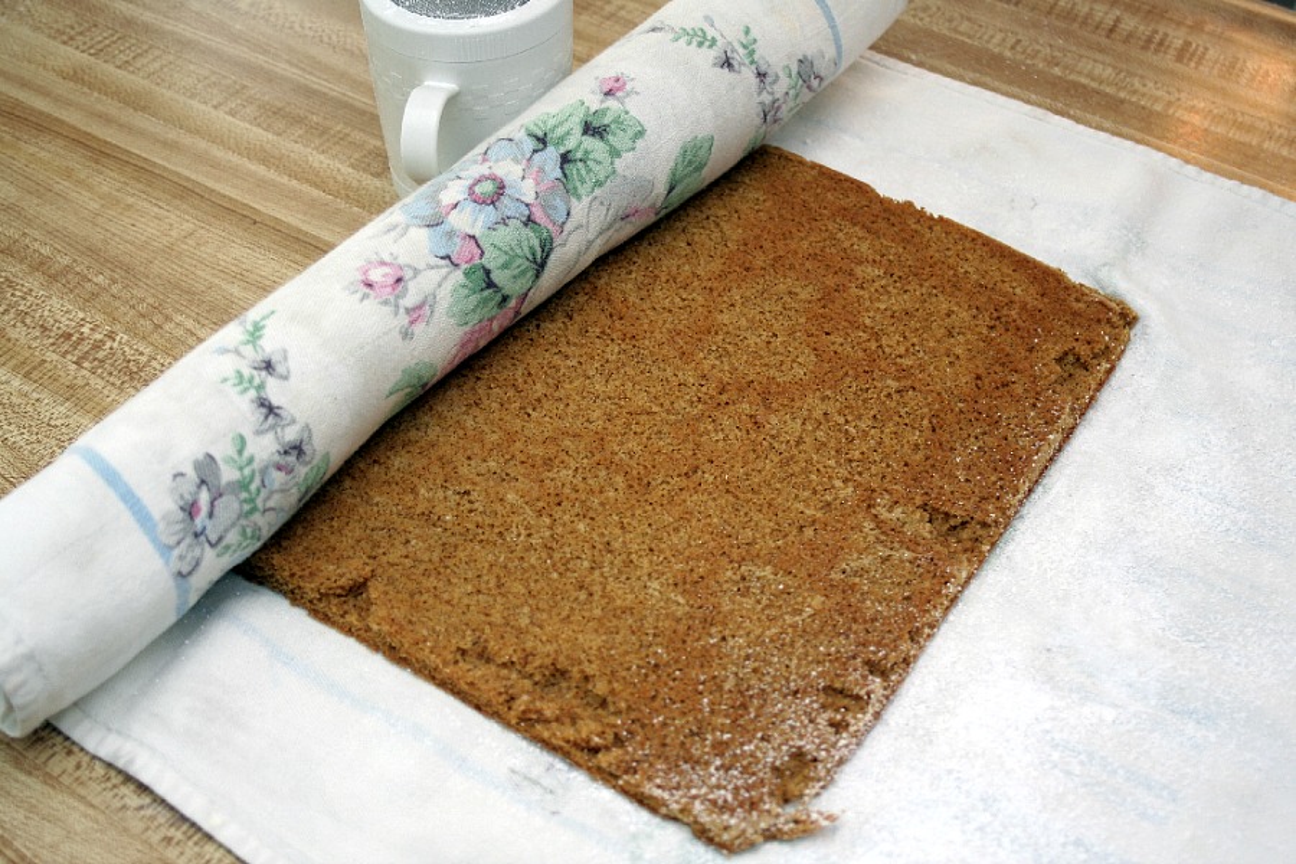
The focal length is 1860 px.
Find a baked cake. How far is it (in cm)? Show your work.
Pixel: (716, 488)
Edge pixels: (399, 661), (1083, 287)
Apparent span = sqrt((1083 - 399)^2 + (661 - 287)^2) = 780 px
Real span: about 35.6 cm
Depth = focal length * real span / apparent span = 1860 * 35.6 / 780 = 84.9 cm
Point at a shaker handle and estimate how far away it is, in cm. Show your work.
Pixel: (424, 128)
Edge pixels: (414, 180), (432, 81)
Apparent span = sqrt((432 - 414)^2 + (180 - 81)^2) = 101 px
Real span: about 4.9 cm
Depth = focal length * real span / apparent span = 1860 * 4.9 / 101 = 90.2 cm
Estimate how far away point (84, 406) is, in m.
0.884
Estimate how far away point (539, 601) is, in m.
0.810
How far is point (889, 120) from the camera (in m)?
1.055
